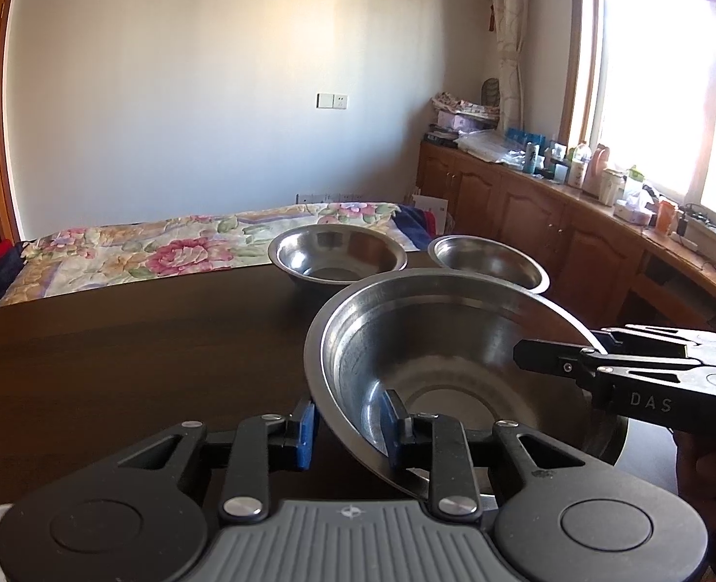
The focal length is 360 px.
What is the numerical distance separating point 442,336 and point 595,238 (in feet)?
3.862

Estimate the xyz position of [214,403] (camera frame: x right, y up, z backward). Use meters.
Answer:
(-0.096, -0.073, -0.219)

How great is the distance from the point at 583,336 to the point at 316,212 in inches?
46.92

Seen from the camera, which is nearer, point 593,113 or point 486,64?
point 593,113

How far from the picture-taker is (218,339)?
0.276 m

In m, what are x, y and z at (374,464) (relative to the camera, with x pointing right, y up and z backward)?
(0.006, -0.058, -0.113)

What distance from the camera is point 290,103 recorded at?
1.742 metres

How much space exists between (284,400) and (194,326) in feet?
0.377

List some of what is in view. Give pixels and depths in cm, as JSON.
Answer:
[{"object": "bed", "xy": [154, 253], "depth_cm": 96.6}]

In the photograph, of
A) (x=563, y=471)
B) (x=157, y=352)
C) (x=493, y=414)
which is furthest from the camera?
(x=157, y=352)

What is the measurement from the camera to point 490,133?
5.764 ft

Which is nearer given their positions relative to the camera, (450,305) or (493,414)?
(493,414)

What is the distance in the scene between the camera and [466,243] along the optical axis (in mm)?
393

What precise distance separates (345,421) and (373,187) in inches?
83.84

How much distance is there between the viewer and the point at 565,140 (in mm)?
1494

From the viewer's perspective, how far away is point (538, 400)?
19.0 centimetres

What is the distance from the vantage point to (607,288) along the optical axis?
1.046 m

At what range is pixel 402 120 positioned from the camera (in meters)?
1.981
